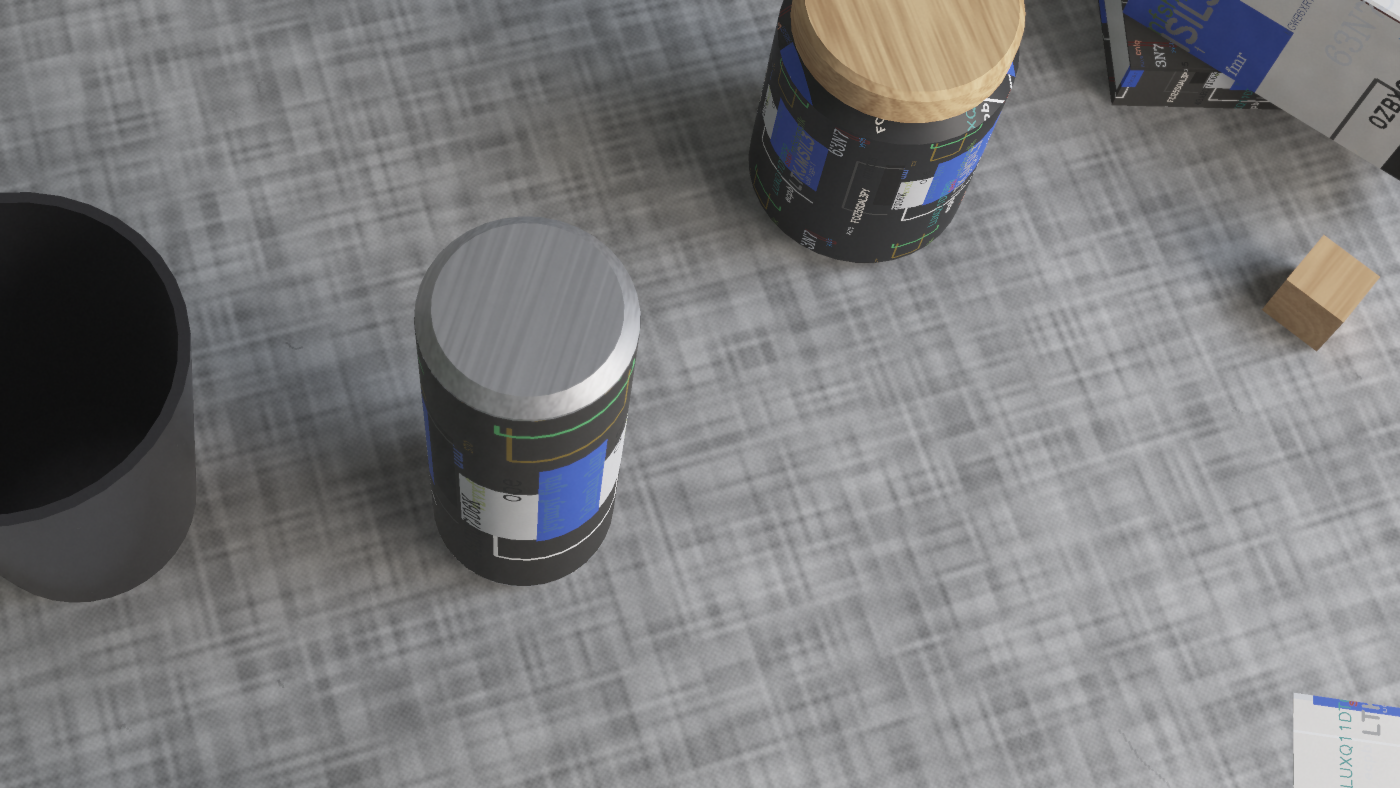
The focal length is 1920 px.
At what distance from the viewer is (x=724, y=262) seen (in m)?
0.61

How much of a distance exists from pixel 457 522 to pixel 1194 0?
28.7cm

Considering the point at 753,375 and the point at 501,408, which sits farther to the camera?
the point at 753,375

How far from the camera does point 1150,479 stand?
1.946ft

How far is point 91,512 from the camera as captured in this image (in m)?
0.46

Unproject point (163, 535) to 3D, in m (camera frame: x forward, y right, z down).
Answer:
(0.528, -0.147, 0.039)

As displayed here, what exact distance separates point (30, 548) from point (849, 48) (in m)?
0.25

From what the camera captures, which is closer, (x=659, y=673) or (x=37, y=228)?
(x=37, y=228)

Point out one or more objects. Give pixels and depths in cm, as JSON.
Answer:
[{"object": "can", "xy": [525, 394], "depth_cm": 44.0}]

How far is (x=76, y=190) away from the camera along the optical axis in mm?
599

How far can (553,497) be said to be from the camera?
0.49 meters

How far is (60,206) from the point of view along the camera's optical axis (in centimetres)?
48.3

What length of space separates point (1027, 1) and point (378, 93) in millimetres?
223

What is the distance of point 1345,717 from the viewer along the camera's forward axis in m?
0.57

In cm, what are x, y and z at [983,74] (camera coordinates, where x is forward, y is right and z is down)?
(52.9, 7.8, -8.8)

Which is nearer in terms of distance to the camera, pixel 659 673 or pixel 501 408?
pixel 501 408

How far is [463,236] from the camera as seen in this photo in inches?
18.02

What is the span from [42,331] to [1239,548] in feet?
1.17
